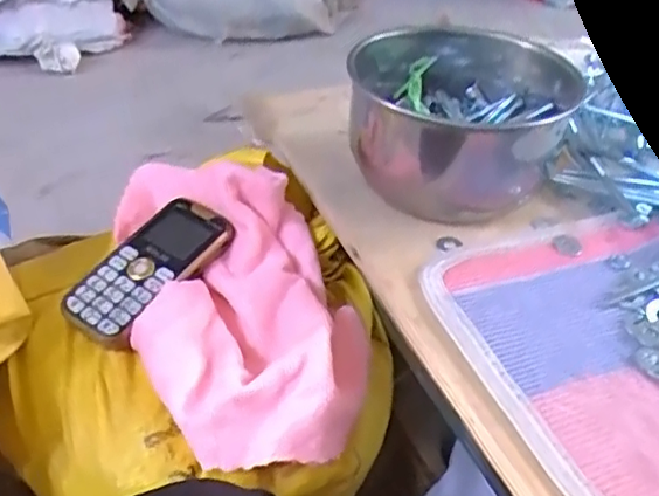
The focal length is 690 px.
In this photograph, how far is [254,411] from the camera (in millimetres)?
423

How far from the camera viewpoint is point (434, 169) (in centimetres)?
49.1

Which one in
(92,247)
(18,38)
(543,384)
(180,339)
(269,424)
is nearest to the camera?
(543,384)

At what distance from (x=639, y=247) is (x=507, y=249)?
0.095 m

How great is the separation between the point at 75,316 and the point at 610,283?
35.8 cm

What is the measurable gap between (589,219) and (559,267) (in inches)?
2.68

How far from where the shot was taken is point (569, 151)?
58.7 centimetres

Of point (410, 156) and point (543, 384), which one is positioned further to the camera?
point (410, 156)

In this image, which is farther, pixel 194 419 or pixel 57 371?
pixel 57 371

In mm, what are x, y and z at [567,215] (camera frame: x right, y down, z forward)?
(178, -24, 517)

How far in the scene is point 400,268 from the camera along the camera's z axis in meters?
0.460

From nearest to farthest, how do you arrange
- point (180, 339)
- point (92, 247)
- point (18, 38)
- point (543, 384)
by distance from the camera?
point (543, 384), point (180, 339), point (92, 247), point (18, 38)

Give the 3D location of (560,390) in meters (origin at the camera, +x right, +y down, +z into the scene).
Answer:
(0.126, 0.078, 0.377)

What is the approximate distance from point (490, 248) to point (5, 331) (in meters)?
0.342

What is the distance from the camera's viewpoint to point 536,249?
480 mm

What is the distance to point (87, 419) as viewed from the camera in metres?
0.446

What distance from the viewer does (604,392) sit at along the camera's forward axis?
14.85 inches

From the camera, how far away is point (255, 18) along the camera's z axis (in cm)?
273.4

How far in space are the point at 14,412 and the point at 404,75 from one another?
15.13 inches

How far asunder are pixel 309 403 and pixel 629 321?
0.203 m

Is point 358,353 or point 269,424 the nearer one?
point 269,424

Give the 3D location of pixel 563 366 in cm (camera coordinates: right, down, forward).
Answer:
(13.2, 6.7, 39.0)

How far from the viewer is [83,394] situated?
1.495 feet
